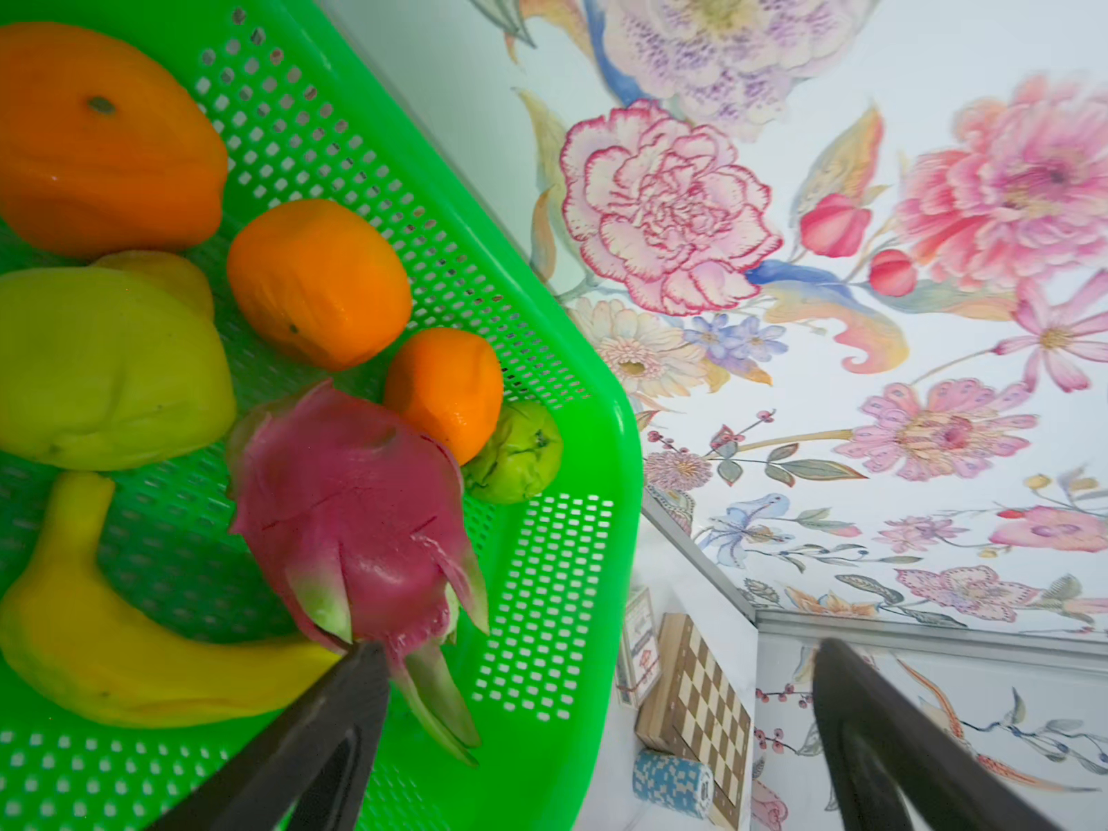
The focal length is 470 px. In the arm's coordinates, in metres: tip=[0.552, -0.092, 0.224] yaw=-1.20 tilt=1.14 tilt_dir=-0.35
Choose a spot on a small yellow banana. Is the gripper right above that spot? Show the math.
Small yellow banana: pixel (84, 647)
Where the gripper would land: (209, 610)
Error right in the image ≈ -0.041 m
Error up in the image ≈ -0.007 m
Image right, in the arm's axes = (cos(yaw), sin(yaw)) = (cos(-1.20), sin(-1.20)) = (0.362, -0.932)
Image up, in the arm's axes = (-sin(yaw), cos(yaw)) = (0.932, 0.362)
Move = error right × image right + error up × image up = -0.041 × (0.362, -0.932) + (-0.007) × (0.932, 0.362) = (-0.021, 0.036) m
New position = tip + move = (0.552, -0.092) + (-0.021, 0.036) = (0.531, -0.056) m
Length of the move = √((-0.021)² + 0.036²) = 0.042 m
Lined up (within 0.02 m)? 0.042 ≥ 0.02, so no
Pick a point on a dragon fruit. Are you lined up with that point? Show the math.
Dragon fruit: pixel (347, 489)
Where the gripper would land: (209, 610)
Error right in the image ≈ 0.010 m
Error up in the image ≈ 0.044 m
Image right, in the arm's axes = (cos(yaw), sin(yaw)) = (cos(-1.20), sin(-1.20)) = (0.362, -0.932)
Image up, in the arm's axes = (-sin(yaw), cos(yaw)) = (0.932, 0.362)
Move = error right × image right + error up × image up = 0.010 × (0.362, -0.932) + 0.044 × (0.932, 0.362) = (0.045, 0.007) m
New position = tip + move = (0.552, -0.092) + (0.045, 0.007) = (0.597, -0.085) m
Length of the move = √(0.045² + 0.007²) = 0.046 m
Lined up (within 0.02 m)? 0.046 ≥ 0.02, so no
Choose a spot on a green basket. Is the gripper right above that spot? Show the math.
Green basket: pixel (319, 133)
Where the gripper would land: (209, 610)
Error right in the image ≈ -0.019 m, ignoring height (the point only appears right of the landing spot because of the viewpoint)
Error up in the image ≈ 0.189 m
Image right, in the arm's axes = (cos(yaw), sin(yaw)) = (cos(-1.20), sin(-1.20)) = (0.362, -0.932)
Image up, in the arm's axes = (-sin(yaw), cos(yaw)) = (0.932, 0.362)
Move = error right × image right + error up × image up = -0.019 × (0.362, -0.932) + 0.189 × (0.932, 0.362) = (0.169, 0.086) m
New position = tip + move = (0.552, -0.092) + (0.169, 0.086) = (0.721, -0.006) m
Length of the move = √(0.169² + 0.086²) = 0.190 m
Lined up (within 0.02 m)? 0.190 ≥ 0.02, so no
